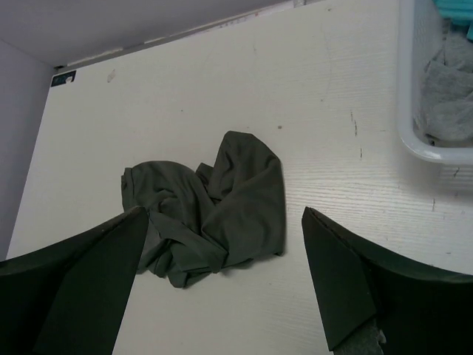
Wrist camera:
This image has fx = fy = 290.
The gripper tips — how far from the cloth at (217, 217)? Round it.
Something like 11 inches.

